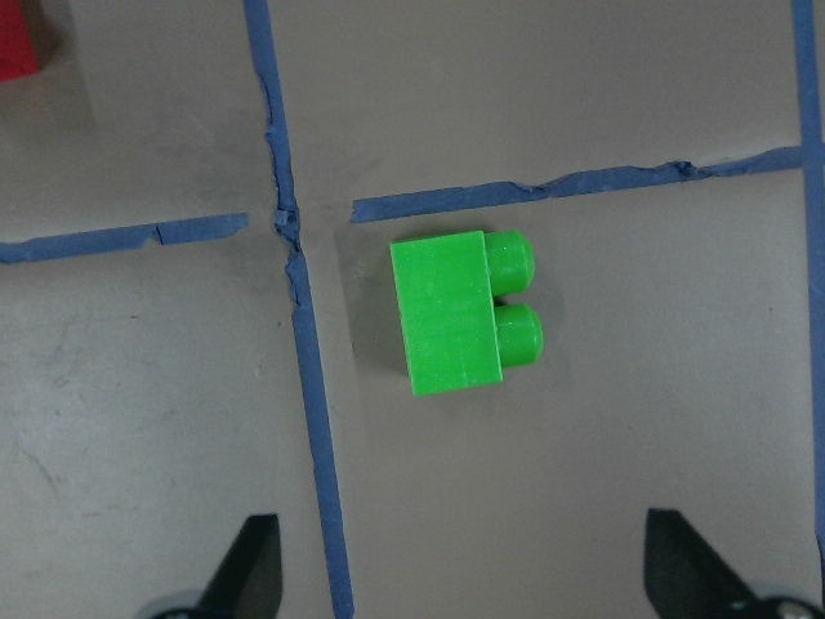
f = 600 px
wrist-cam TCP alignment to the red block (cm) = left by 17 and up by 15
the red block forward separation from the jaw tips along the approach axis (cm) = 9
